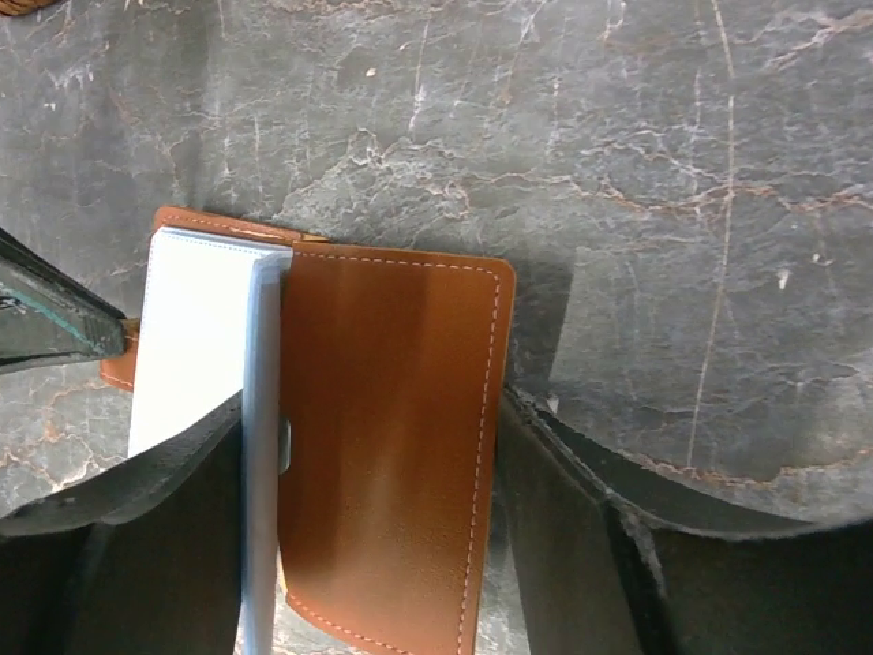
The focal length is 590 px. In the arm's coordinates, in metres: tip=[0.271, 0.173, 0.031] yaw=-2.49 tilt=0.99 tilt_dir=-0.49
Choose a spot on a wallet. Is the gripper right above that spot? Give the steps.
Wallet: at (394, 314)
Going straight down, the gripper lands at: (379, 395)
Error right in the picture ≈ 0.007 m
Error up in the picture ≈ 0.020 m
Picture right, in the arm's axes = (cos(yaw), sin(yaw)) = (cos(-2.49), sin(-2.49)) = (-0.795, -0.606)
Picture up, in the arm's axes = (-sin(yaw), cos(yaw)) = (0.606, -0.795)
Move = error right × picture right + error up × picture up = 0.007 × (-0.795, -0.606) + 0.020 × (0.606, -0.795) = (0.007, -0.020) m
New position = tip + move = (0.271, 0.173) + (0.007, -0.020) = (0.278, 0.153) m
Length of the move = √(0.007² + (-0.020)²) = 0.021 m
Lined up (within 0.02 m)? 0.021 ≥ 0.02, so no
